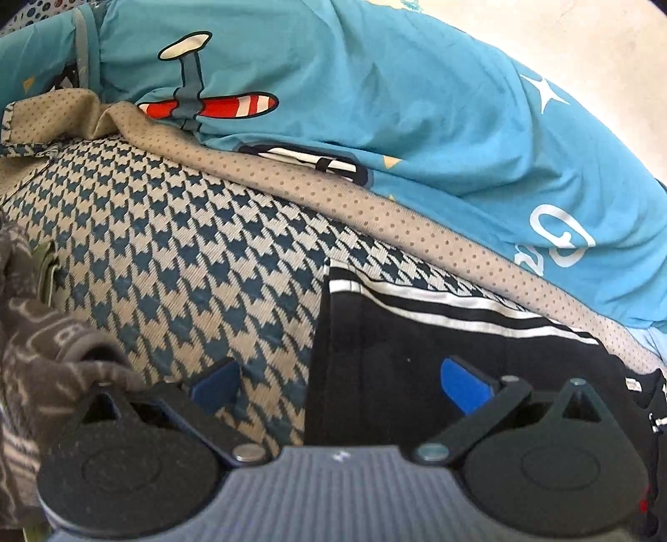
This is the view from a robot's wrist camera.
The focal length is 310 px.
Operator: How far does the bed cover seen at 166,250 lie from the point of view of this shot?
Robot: ~0.175 meters
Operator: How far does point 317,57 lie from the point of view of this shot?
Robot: ~0.198 meters
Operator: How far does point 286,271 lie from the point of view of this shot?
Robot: ~0.189 meters
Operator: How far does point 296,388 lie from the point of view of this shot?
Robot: ~0.150 meters
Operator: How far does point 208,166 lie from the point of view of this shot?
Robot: ~0.225 meters
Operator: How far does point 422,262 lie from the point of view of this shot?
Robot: ~0.234 meters
